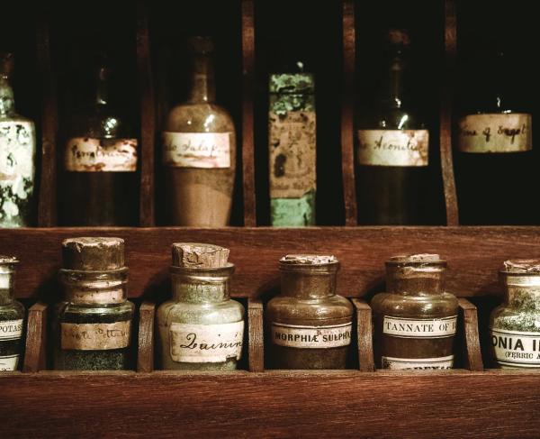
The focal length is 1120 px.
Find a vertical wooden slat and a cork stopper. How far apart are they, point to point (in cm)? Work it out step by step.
Vertical wooden slat: pixel (48, 126), depth ≈ 51.3 cm
Cork stopper: pixel (93, 253), depth ≈ 47.3 cm
Offset in the image plane ≈ 6.3 cm
Depth offset = 51.3 − 47.3 = 4.0 cm
Straight-line distance = √(offset in the image plane² + depth offset²) = √(6.3² + 4.0²) = 7.5 cm
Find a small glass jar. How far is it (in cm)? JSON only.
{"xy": [94, 307], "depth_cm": 47.6}
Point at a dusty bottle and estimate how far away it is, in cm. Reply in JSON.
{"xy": [200, 150], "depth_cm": 50.6}
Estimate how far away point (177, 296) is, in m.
0.482
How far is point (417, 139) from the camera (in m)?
0.514
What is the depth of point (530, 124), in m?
0.519
